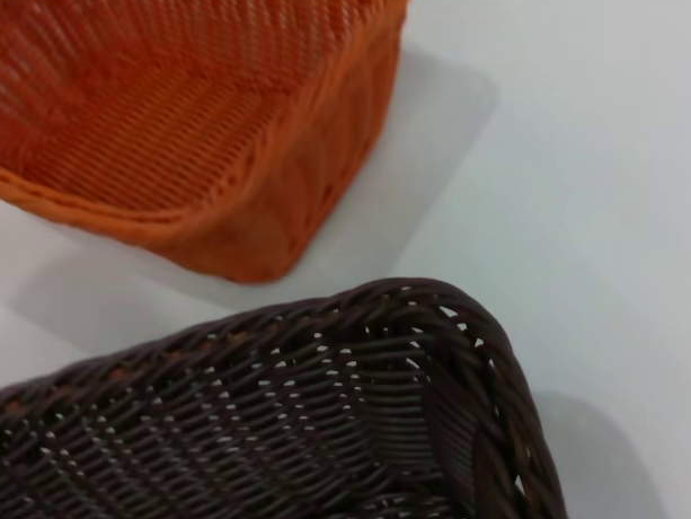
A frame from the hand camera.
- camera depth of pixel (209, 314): 36.7 cm.
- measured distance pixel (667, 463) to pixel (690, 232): 11.4 cm.
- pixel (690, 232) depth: 32.3 cm.
